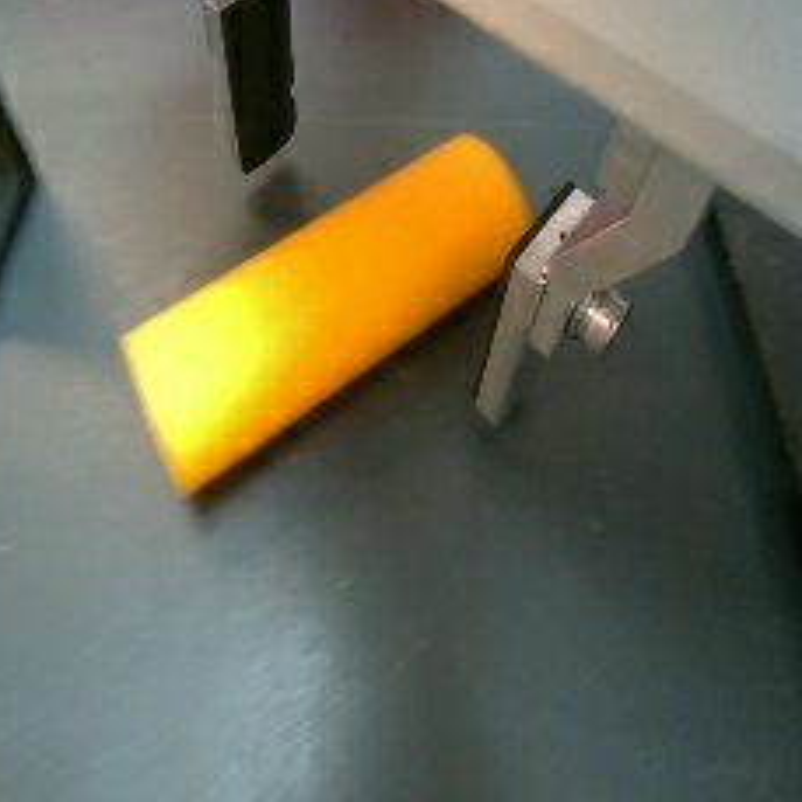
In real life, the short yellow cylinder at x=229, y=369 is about 98 mm long.
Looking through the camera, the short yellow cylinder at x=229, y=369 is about 118 mm away.
